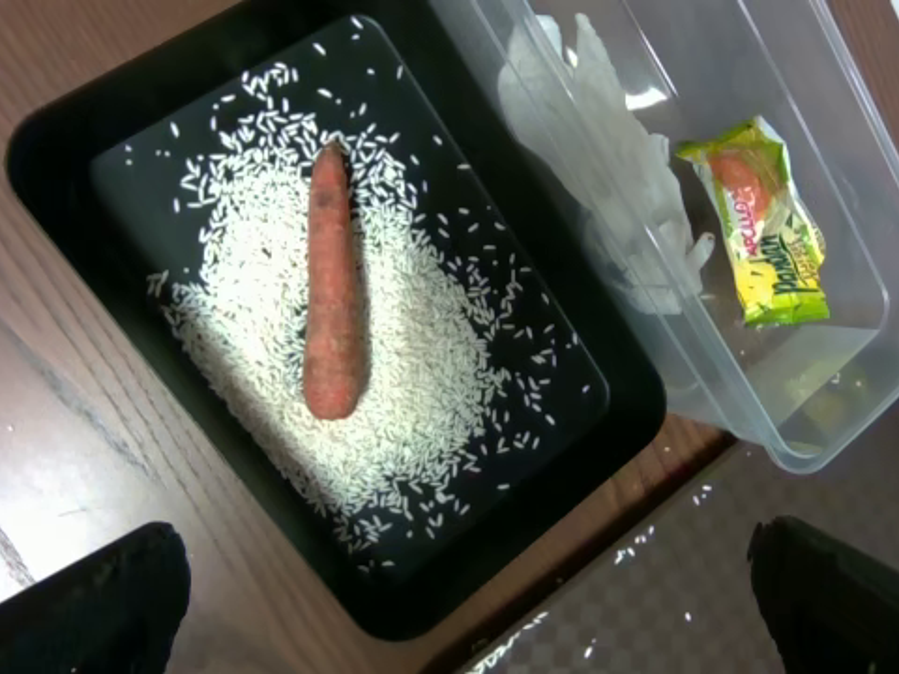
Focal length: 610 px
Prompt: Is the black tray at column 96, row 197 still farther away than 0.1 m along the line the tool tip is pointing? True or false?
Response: True.

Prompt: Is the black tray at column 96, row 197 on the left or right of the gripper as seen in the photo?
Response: Left.

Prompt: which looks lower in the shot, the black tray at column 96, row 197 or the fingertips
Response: The fingertips.

